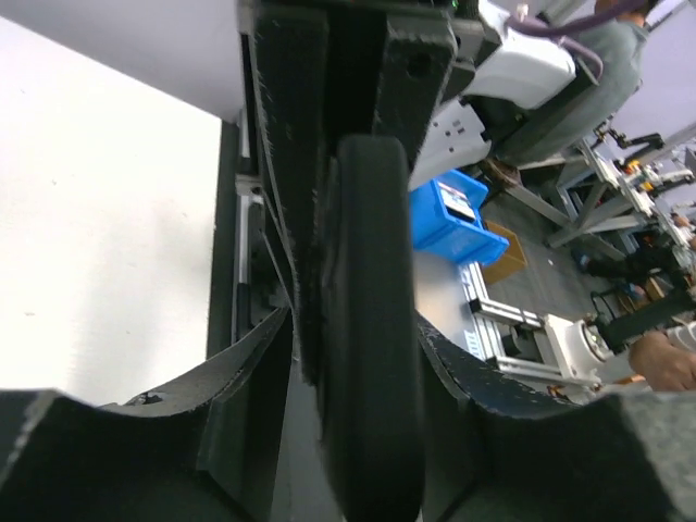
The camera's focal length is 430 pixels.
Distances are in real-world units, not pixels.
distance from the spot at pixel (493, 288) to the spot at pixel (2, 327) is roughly 2815 millimetres
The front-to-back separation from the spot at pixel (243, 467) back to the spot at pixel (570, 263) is 4151 millimetres.
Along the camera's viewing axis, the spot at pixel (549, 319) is 1018 millimetres out.
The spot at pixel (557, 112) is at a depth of 417 millimetres.
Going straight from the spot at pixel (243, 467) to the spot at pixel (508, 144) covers 455 millimetres.
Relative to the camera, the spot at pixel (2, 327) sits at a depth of 369 millimetres.
